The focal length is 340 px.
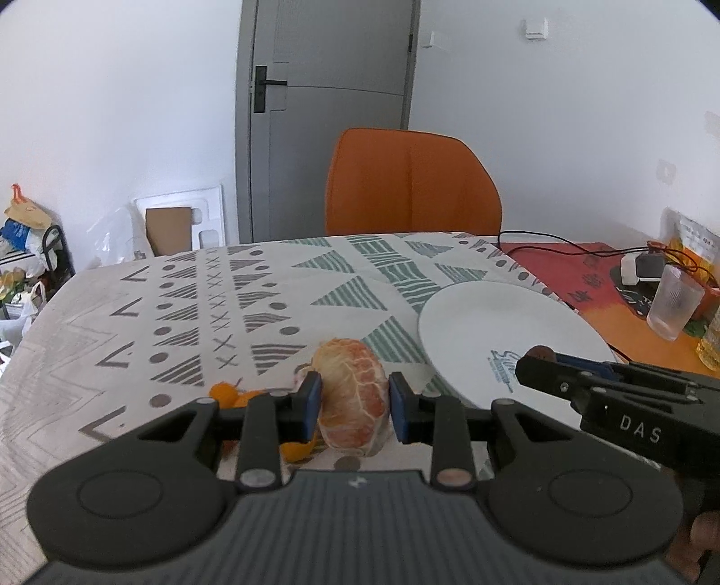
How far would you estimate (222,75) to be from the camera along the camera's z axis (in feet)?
3.915

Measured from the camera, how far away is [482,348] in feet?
1.028

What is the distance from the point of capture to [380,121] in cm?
157.6

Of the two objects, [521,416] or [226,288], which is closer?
[521,416]

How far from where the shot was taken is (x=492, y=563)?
0.119 ft

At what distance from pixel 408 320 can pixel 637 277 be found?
1.709 feet

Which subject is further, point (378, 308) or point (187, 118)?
point (187, 118)

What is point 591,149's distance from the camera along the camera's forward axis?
71.3cm

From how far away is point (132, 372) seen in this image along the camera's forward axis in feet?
0.807

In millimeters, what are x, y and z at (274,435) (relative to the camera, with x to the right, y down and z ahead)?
(-20, 33, 76)

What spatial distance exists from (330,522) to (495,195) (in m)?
0.896

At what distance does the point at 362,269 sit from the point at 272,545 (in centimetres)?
39.7

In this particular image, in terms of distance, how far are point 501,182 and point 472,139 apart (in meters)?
0.244

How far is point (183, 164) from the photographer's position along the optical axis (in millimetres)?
1357

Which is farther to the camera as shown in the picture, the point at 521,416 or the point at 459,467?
the point at 521,416

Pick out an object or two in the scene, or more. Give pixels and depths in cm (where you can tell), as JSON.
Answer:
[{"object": "grey door", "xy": [324, 90], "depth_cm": 139.5}, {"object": "ribbed clear plastic cup", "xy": [672, 303]}, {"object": "black cable", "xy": [531, 232]}, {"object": "orange upholstered chair", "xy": [412, 184], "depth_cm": 80.2}, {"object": "peeled orange citrus fruit", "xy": [353, 396], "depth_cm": 13.4}]

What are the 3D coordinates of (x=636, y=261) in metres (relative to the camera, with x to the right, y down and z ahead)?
(0.546, -0.077, 0.482)

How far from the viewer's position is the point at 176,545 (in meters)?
0.037
